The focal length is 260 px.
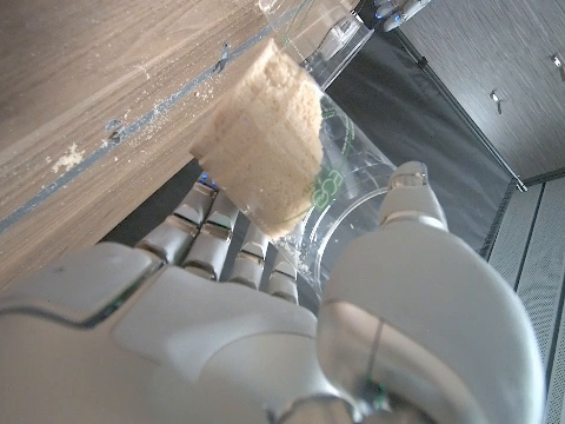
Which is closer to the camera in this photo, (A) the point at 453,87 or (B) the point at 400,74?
(B) the point at 400,74

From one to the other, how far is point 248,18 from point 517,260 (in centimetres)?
204.2

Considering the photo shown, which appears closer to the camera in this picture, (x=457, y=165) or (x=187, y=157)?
(x=187, y=157)

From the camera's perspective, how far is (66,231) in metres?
0.35

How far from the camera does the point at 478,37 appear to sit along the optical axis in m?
1.67

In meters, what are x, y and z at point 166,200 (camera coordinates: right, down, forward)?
(-0.250, -0.022, 0.554)

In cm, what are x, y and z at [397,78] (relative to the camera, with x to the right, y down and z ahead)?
(39.8, -43.0, 94.2)

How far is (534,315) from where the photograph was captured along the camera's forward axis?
1362 millimetres

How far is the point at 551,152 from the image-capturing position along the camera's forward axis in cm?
182.6

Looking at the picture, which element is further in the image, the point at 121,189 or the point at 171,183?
the point at 171,183

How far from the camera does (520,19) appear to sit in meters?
1.53

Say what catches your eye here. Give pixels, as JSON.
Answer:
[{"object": "brown sugar", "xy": [264, 148]}]

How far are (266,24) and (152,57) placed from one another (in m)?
0.22

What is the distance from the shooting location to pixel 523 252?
5.462 ft

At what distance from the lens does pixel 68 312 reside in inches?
2.03

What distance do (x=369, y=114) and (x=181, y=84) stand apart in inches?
26.98

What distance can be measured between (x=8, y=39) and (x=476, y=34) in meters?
2.22

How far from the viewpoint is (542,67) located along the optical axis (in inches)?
63.02
